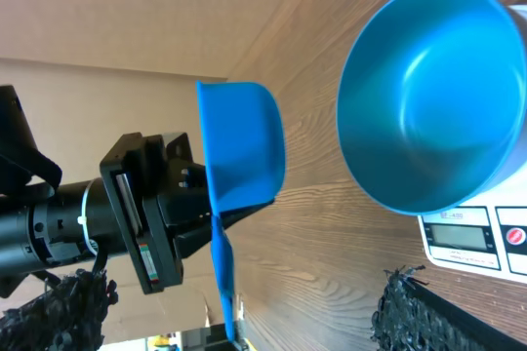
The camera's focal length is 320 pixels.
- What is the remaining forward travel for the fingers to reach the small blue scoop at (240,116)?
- 10.0 centimetres from the fingertips.
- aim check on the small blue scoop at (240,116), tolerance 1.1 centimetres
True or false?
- false
